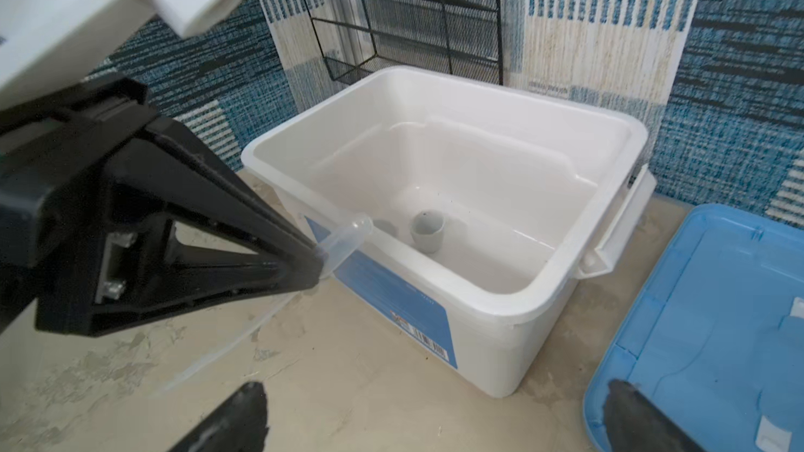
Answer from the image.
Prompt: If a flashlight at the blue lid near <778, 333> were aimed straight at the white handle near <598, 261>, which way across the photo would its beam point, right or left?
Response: left

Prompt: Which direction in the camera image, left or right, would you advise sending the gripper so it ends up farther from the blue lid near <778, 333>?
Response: left

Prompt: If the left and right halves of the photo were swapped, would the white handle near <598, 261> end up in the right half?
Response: no

